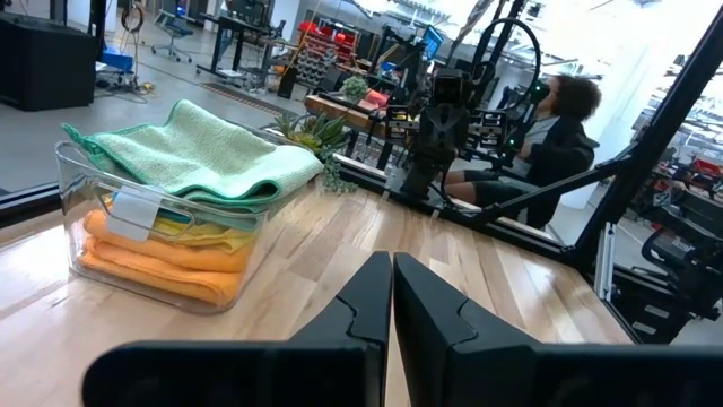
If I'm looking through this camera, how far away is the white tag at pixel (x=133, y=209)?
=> around 28.4 cm
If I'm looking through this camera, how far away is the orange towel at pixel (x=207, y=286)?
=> around 31.6 cm
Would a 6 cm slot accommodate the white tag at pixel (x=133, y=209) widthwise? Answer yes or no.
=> yes
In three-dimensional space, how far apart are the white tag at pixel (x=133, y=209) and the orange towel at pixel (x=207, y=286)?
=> around 8.6 cm
